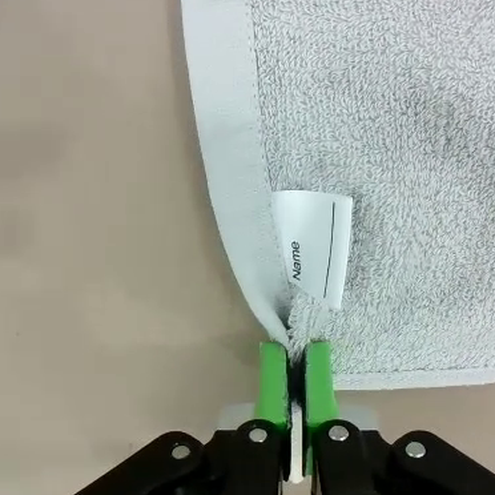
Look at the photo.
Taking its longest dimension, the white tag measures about 3.2 centimeters.
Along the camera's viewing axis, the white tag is 14.5 centimeters out.
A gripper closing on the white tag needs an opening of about 2.0 centimeters.
